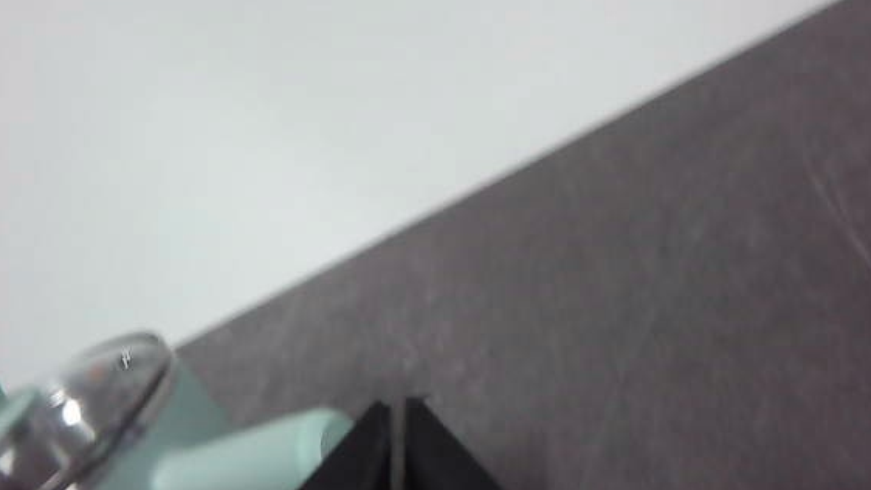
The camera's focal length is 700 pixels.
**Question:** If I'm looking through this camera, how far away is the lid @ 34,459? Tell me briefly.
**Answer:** 28.6 centimetres from the camera.

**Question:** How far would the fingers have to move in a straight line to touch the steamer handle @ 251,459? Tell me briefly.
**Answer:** 13.9 centimetres from the fingertips.

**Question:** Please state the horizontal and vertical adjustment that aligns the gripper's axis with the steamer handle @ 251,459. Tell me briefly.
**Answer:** Move 5.1 centimetres left and 8.3 centimetres down.

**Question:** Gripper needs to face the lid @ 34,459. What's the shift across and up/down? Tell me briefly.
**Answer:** That's 14.7 centimetres left and 10.8 centimetres down.

